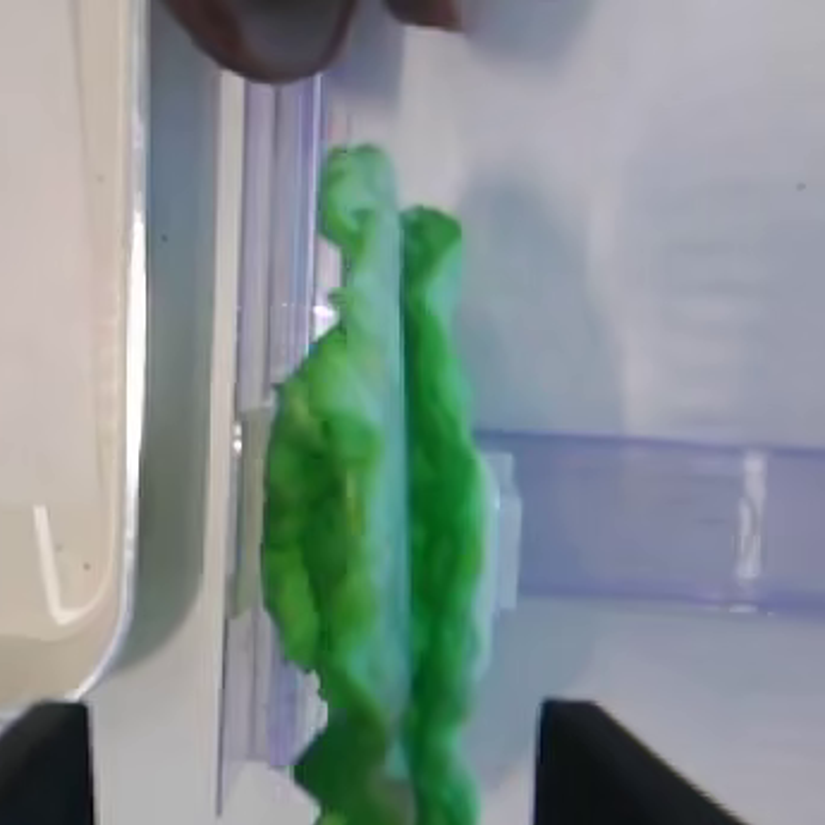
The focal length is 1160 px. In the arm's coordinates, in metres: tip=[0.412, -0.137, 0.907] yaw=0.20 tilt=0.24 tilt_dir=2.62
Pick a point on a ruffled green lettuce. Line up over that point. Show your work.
Ruffled green lettuce: at (381, 551)
Going straight down, the gripper lands at: (311, 775)
Gap right in the picture ≈ 0.007 m
Gap up in the picture ≈ 0.024 m
Picture right, in the arm's axes = (cos(yaw), sin(yaw)) = (cos(0.20), sin(0.20)) = (0.980, 0.199)
Picture up, in the arm's axes = (-sin(yaw), cos(yaw)) = (-0.199, 0.980)
Move = gap right × picture right + gap up × picture up = 0.007 × (0.980, 0.199) + 0.024 × (-0.199, 0.980) = (0.002, 0.025) m
Goal = tip + move = (0.412, -0.137) + (0.002, 0.025) = (0.414, -0.112) m
Distance to move = √(0.002² + 0.025²) = 0.025 m
Lined up to begin with (within 0.02 m)? 0.025 ≥ 0.02, so no
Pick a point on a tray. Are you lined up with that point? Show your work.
Tray: at (106, 359)
Going straight down, the gripper lands at: (311, 775)
Gap right in the picture ≈ -0.068 m
Gap up in the picture ≈ 0.034 m
Picture right, in the arm's axes = (cos(yaw), sin(yaw)) = (cos(0.20), sin(0.20)) = (0.980, 0.199)
Picture up, in the arm's axes = (-sin(yaw), cos(yaw)) = (-0.199, 0.980)
Move = gap right × picture right + gap up × picture up = -0.068 × (0.980, 0.199) + 0.034 × (-0.199, 0.980) = (-0.073, 0.020) m
Goal = tip + move = (0.412, -0.137) + (-0.073, 0.020) = (0.339, -0.117) m
Distance to move = √((-0.073)² + 0.020²) = 0.076 m
Lined up (within 0.02 m)? 0.076 ≥ 0.02, so no
